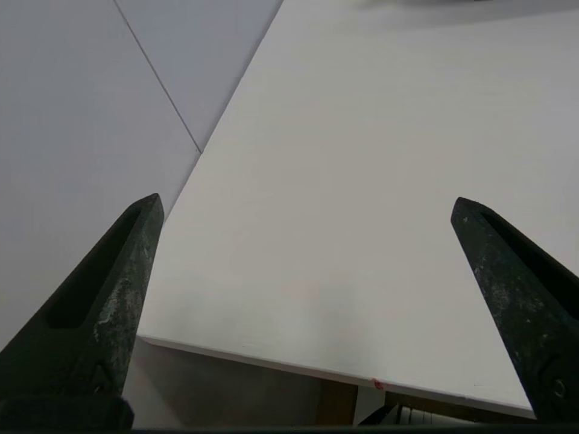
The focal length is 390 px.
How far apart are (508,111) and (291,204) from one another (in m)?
0.20

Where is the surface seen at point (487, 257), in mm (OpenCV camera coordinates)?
(52, 11, 104)

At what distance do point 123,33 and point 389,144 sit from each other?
234mm

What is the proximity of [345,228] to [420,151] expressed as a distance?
9.5cm

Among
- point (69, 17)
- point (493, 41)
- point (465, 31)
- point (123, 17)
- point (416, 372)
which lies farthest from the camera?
point (465, 31)

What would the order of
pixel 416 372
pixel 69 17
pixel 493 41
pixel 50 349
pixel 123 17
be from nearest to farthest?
pixel 50 349 → pixel 416 372 → pixel 69 17 → pixel 123 17 → pixel 493 41

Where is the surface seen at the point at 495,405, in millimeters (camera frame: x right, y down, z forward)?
(108, 99, 204)

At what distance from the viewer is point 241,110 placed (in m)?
0.44

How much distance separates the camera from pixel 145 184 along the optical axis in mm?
327

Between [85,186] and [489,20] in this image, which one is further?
[489,20]

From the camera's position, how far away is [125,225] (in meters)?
0.10

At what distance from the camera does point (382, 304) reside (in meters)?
0.25

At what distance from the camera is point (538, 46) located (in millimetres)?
371

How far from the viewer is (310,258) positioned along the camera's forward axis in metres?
0.29

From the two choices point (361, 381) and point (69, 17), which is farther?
point (69, 17)

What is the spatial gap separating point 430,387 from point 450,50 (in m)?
0.34

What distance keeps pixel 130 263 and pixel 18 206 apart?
181mm

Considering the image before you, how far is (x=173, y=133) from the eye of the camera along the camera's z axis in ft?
1.19

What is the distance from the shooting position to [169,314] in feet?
0.94

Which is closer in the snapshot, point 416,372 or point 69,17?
point 416,372

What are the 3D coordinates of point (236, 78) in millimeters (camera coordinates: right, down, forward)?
(-67, -172, 481)

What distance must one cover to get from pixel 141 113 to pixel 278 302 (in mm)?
191

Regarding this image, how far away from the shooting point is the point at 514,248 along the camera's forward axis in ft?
0.31
